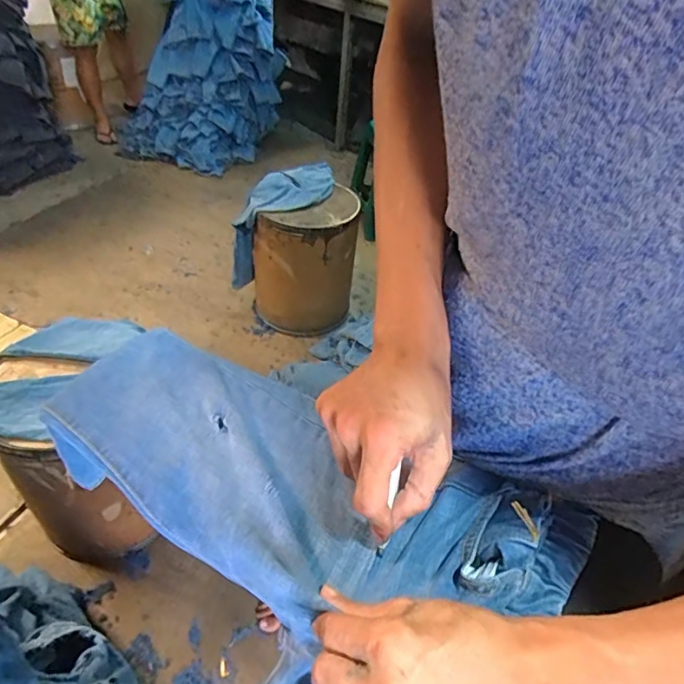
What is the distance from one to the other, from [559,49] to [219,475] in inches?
13.77

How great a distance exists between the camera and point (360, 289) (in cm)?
222.2

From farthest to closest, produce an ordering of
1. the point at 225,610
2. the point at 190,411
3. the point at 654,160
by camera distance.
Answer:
the point at 225,610 > the point at 190,411 > the point at 654,160

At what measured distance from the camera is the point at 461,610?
28.0 centimetres

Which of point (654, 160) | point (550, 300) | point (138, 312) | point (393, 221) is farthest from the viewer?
point (138, 312)

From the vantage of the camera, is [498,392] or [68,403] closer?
[498,392]

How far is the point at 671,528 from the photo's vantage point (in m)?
0.363

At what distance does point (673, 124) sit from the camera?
0.186 meters

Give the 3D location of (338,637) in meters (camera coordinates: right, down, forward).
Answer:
(-0.002, 0.160, 0.277)

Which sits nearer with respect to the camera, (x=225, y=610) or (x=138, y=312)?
(x=225, y=610)

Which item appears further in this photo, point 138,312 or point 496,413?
point 138,312

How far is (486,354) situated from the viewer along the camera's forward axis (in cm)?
36.0

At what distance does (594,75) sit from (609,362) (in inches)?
5.46

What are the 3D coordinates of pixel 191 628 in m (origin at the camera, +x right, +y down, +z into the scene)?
(-0.341, 0.650, 1.157)

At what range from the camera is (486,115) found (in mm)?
262

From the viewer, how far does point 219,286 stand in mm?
2220

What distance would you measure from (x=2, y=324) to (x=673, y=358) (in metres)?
2.246

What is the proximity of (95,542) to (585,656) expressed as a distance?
124.6 centimetres

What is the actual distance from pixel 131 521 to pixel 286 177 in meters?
1.278

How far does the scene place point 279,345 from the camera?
1971mm

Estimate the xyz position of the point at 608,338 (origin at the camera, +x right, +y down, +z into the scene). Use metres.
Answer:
(0.134, -0.002, 0.255)

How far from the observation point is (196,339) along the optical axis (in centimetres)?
195.7

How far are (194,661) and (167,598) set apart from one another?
159 mm
